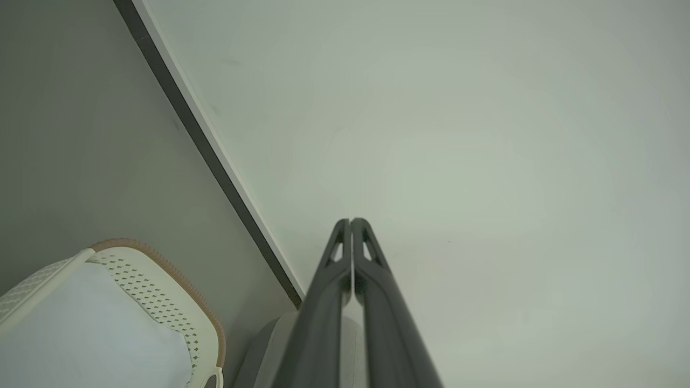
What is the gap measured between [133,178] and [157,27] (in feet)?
1.096

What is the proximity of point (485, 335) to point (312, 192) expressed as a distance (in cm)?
89.2

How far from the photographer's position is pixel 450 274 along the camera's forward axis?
2.812 ft

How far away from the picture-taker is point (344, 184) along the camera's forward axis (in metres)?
0.717

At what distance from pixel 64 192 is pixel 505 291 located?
114.1 centimetres

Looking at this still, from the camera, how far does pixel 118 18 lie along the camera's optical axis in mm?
532

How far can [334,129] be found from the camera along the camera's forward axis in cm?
64.0

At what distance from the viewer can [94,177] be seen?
44.5 cm

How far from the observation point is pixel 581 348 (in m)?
1.004

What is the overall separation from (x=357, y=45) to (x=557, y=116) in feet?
1.530

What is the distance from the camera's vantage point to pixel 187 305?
0.442m

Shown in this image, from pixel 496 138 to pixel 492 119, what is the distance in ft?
0.156

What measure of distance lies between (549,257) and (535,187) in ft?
0.880

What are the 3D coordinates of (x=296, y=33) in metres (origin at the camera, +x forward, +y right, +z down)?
(0.538, -0.100, -0.357)

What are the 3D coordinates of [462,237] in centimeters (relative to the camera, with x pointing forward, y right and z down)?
(77.5, 34.7, 9.7)

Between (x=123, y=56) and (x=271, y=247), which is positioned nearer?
(x=123, y=56)

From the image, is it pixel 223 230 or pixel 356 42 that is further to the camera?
pixel 223 230

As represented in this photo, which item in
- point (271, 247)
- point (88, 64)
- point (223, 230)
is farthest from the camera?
point (271, 247)

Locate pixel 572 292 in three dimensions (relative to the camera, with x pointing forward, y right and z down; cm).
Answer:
(84.6, 75.8, 29.1)

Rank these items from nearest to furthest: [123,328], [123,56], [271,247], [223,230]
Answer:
[123,328] < [123,56] < [223,230] < [271,247]

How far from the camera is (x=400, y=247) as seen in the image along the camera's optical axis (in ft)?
2.679

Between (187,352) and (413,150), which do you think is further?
(413,150)

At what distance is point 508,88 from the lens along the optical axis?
55.2cm
